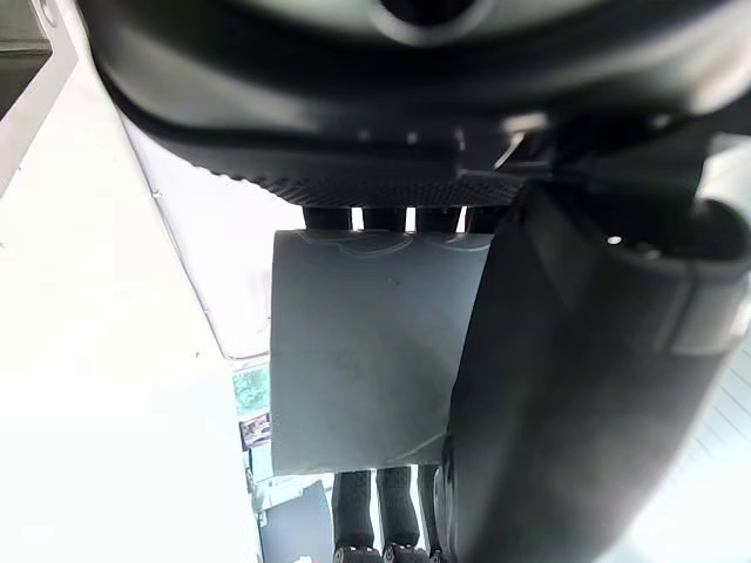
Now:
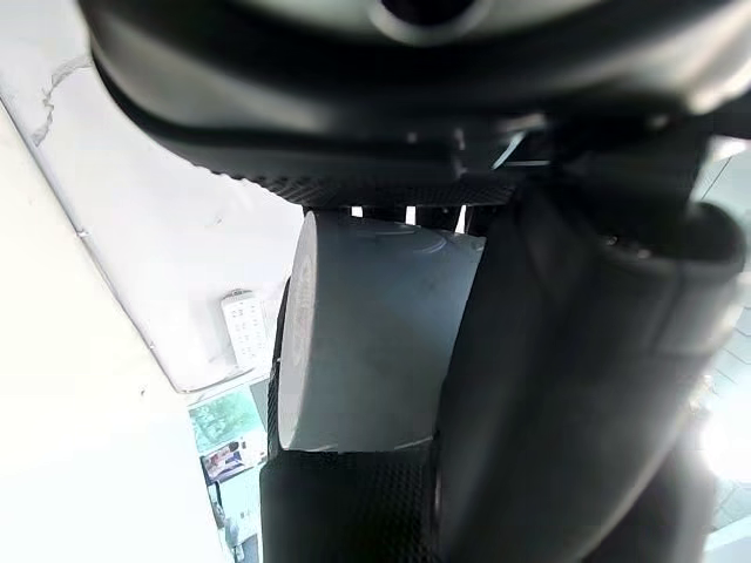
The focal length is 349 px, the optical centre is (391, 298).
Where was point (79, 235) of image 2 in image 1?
[153, 195]
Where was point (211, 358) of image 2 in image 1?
[259, 330]
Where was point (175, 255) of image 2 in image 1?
[238, 225]
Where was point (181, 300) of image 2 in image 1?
[238, 270]
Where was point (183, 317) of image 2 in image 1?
[238, 286]
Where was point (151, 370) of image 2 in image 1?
[204, 333]
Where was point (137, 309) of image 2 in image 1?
[198, 273]
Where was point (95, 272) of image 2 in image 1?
[164, 234]
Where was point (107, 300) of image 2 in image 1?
[172, 262]
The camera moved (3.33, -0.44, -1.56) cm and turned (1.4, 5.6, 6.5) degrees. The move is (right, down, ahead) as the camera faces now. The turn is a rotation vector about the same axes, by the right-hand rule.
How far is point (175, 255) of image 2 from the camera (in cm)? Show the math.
Same point in image 1: (238, 225)
Lens distortion: small
With the camera's turn undone = (238, 225) rotated by (-1.4, -5.6, -6.5) degrees = (189, 251)
Shift in x = 189 - 175 = 14 px
Pixels from centre = 189 - 391 = -202 px
Depth = (focal length * move right - pixels from centre * move ahead) / shift = (349 * 3.33 - (-202) * (-1.56)) / 14 = (1162.17 - 315.12) / 14 = 847.05 / 14 = 60.5 cm
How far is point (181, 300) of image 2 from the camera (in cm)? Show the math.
Same point in image 1: (238, 270)
Lens distortion: small
With the camera's turn undone = (238, 270) rotated by (-1.4, -5.6, -6.5) degrees = (194, 298)
Shift in x = 194 - 181 = 13 px
Pixels from centre = 194 - 391 = -197 px
Depth = (focal length * move right - pixels from centre * move ahead) / shift = (349 * 3.33 - (-197) * (-1.56)) / 13 = (1162.17 - 307.32) / 13 = 854.85 / 13 = 65.8 cm
